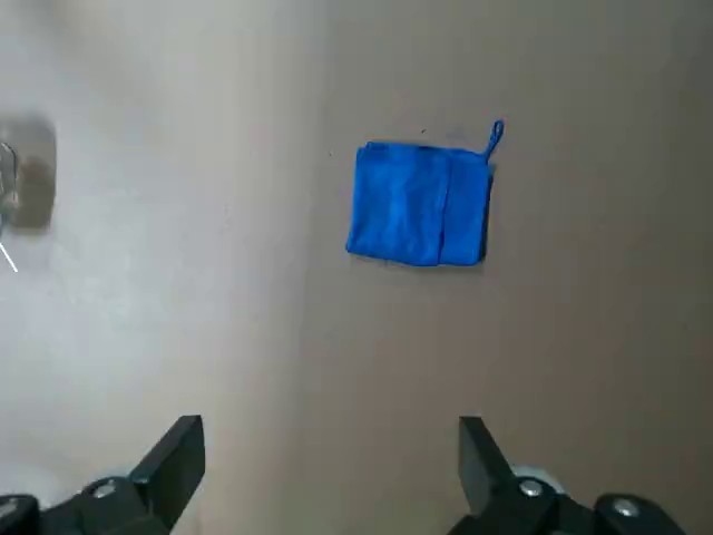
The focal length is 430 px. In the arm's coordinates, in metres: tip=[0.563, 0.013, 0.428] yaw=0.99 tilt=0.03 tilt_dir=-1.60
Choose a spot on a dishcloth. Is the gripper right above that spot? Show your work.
Dishcloth: pixel (420, 203)
Going straight down, the gripper lands at: (361, 268)
Gap right in the picture ~ 0.076 m
Gap up in the picture ~ 0.085 m
Picture right, in the arm's axes = (cos(yaw), sin(yaw)) = (cos(0.99), sin(0.99)) = (0.549, 0.836)
Picture up, in the arm's axes = (-sin(yaw), cos(yaw)) = (-0.836, 0.549)
Move = gap right * picture right + gap up * picture up = 0.076 * (0.549, 0.836) + 0.085 * (-0.836, 0.549) = (-0.029, 0.110) m
Target = tip + move = (0.563, 0.013) + (-0.029, 0.110) = (0.534, 0.123) m
Length of the move = sqrt((-0.029)**2 + 0.110**2) = 0.114 m
Lined up (within 0.02 m)? 0.114 >= 0.02, so no
